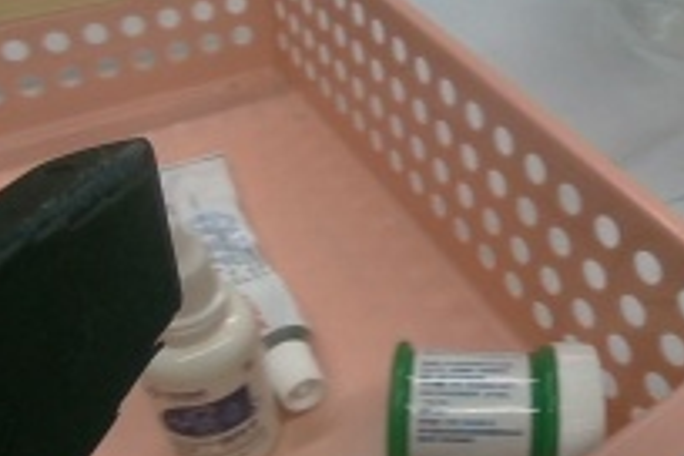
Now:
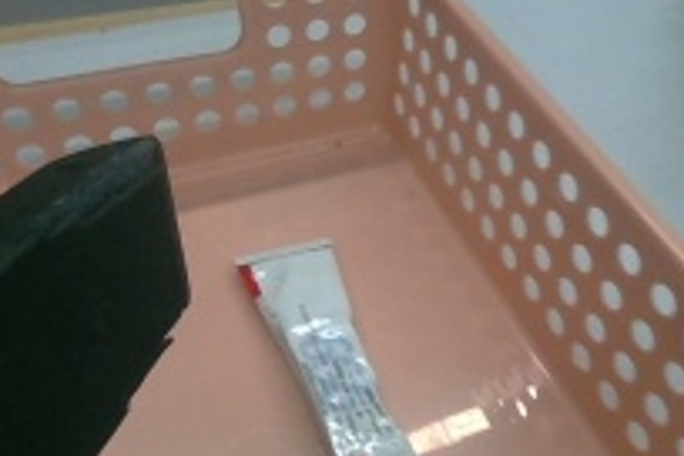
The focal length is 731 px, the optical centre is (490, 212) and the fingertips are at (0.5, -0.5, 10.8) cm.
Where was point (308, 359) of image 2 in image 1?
[194, 231]
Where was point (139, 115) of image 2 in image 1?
[42, 63]
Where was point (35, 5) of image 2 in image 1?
out of view
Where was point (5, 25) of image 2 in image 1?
out of view
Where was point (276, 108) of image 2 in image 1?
[170, 53]
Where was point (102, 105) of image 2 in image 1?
[5, 55]
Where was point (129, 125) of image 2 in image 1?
[34, 73]
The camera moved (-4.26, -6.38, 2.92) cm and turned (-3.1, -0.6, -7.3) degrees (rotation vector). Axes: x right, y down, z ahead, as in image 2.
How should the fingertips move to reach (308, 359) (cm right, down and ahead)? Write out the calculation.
In image 1: (194, 231)
Lens distortion: small
With the camera's turn undone = (194, 231) rotated by (3.1, 0.6, 7.3) degrees = (205, 154)
Parallax in y = 154 - 359 = -205 px
Pixels from centre = 154 - 212 = -58 px
Depth = (focal length * move down - pixels from centre * move ahead) / parallax = (731 * (-6.38) - (-58) * 2.92) / (-205) = (-4663.78 - (-169.36)) / (-205) = -4494.42 / (-205) = 21.9 cm
Right of the camera = (x - centre x) * depth / focal length = (308 - 490) * 21.9 / 731 = -5.5 cm
Down from the camera = (y - centre y) * depth / focal length = (359 - 212) * 21.9 / 731 = 4.4 cm
From the fingertips = (right, down, depth) - fingertips = (-5.5, 4.4, 21.9) - (0.5, -0.5, 10.8) = (-6.0, 4.9, 11.1) cm
Between the fingers? no
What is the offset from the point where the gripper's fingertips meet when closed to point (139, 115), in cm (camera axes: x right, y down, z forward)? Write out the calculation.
In image 1: (42, 63)
Lens distortion: small
With the camera's turn undone = (42, 63) rotated by (3.1, 0.6, 7.3) degrees = (71, -34)
Parallax in y = -34 - 115 = -149 px
Pixels from centre = -34 - 212 = -246 px
Depth = (focal length * move down - pixels from centre * move ahead) / parallax = (731 * (-6.38) - (-246) * 2.92) / (-149) = (-4663.78 - (-718.32)) / (-149) = -3945.46 / (-149) = 26.5 cm
Right of the camera = (x - centre x) * depth / focal length = (139 - 490) * 26.5 / 731 = -12.7 cm
Down from the camera = (y - centre y) * depth / focal length = (115 - 212) * 26.5 / 731 = -3.5 cm
From the fingertips = (right, down, depth) - fingertips = (-12.7, -3.5, 26.5) - (0.5, -0.5, 10.8) = (-13.2, -3.0, 15.7) cm
Between the fingers? no
